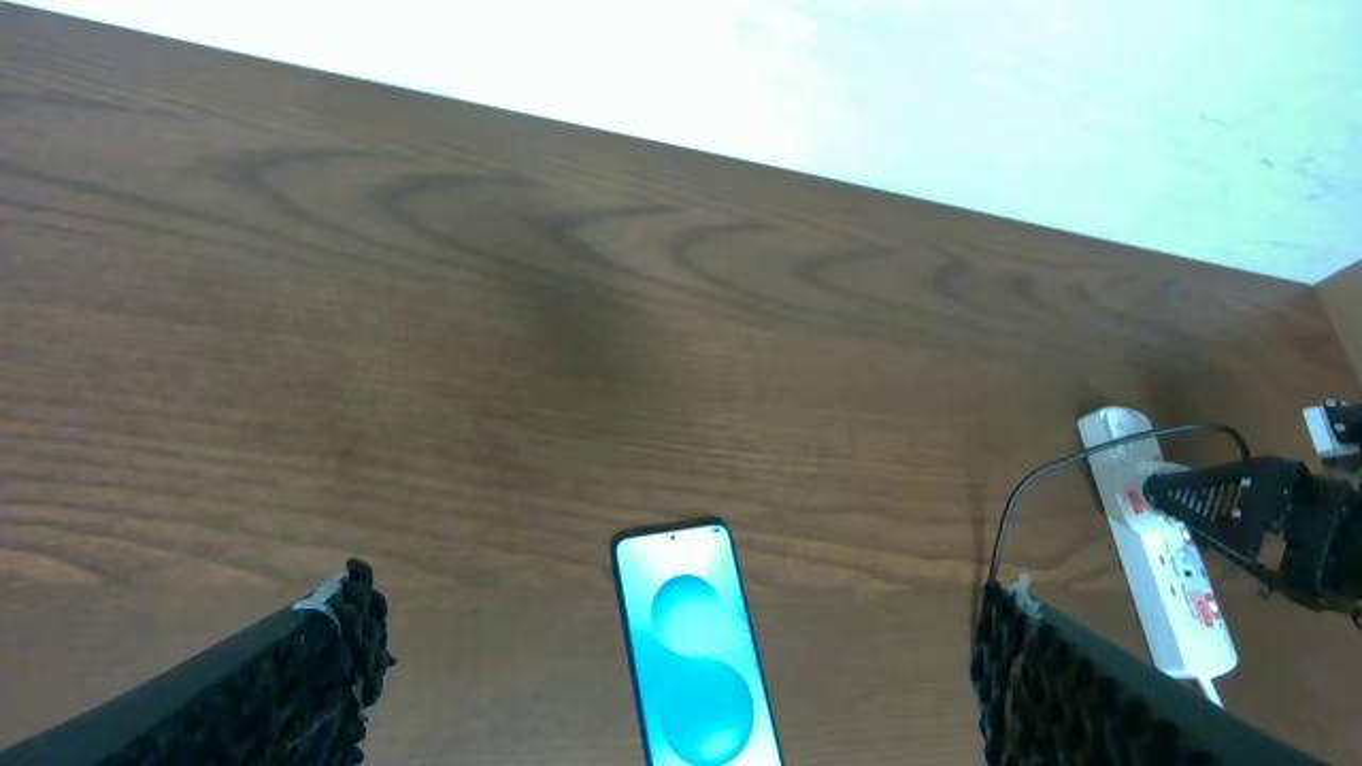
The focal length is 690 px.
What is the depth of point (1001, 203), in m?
0.658
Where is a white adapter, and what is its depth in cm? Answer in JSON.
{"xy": [1188, 639], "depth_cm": 49.3}
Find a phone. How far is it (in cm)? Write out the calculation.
Position in the image: (707, 722)
Endpoints: (631, 660), (754, 638)
Size in pixels = sqrt((754 - 631)^2 + (660 - 638)^2) = 125 px
True size: about 7.5 cm
Distance from the camera = focal length * true size / size in pixels = 690 * 7.5 / 125 = 41.4 cm
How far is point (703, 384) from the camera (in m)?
0.479
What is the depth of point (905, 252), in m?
0.607
